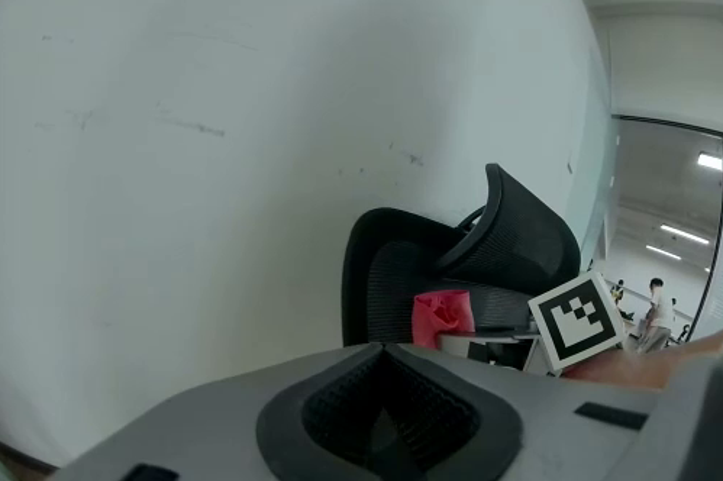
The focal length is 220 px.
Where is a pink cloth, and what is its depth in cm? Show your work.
Pixel: (439, 313)
Endpoints: (412, 319), (473, 319)
Span in pixels = 473 - 412 = 61 px
Actual span ≈ 7.5 cm
Depth = focal length × actual span / span in pixels = 220 × 7.5 / 61 = 27.0 cm
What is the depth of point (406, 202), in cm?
33.5
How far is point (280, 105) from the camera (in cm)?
21.3
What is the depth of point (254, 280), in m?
0.242
